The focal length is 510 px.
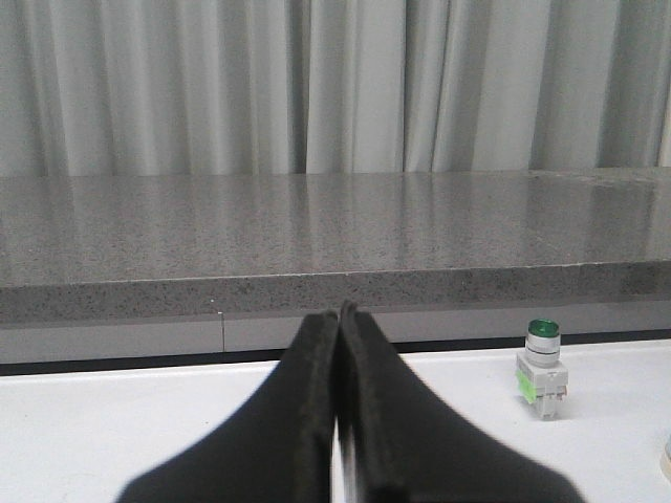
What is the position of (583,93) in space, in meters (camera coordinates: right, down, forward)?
(0.567, -0.308, 1.190)

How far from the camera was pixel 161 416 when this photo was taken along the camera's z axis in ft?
1.487

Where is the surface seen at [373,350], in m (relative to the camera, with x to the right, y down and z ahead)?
(0.007, 0.024, 0.101)

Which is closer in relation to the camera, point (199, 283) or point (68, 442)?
point (68, 442)

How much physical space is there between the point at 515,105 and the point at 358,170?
38.8cm

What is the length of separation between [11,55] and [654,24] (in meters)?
1.373

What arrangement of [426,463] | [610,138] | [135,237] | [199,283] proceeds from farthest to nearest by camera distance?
[610,138] > [135,237] > [199,283] > [426,463]

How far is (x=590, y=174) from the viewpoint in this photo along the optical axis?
42.32 inches

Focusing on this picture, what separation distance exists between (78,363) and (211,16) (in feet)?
2.503

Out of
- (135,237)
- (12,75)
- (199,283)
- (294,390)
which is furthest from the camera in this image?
(12,75)

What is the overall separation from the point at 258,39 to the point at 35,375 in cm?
80.6

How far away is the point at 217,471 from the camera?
6.1 centimetres

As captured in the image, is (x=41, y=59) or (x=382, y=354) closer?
(x=382, y=354)

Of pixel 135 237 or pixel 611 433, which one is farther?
pixel 135 237

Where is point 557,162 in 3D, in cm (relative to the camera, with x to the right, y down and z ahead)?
(53.1, -15.7, 124.3)

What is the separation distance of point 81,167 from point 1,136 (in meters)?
0.163

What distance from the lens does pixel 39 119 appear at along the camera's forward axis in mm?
1104

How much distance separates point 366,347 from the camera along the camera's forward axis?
10.2 cm

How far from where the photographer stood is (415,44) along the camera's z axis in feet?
3.658

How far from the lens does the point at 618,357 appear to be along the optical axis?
54.5 centimetres

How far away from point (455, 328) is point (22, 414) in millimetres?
419

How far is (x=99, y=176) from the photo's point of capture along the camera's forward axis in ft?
3.694

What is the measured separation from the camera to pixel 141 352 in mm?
533
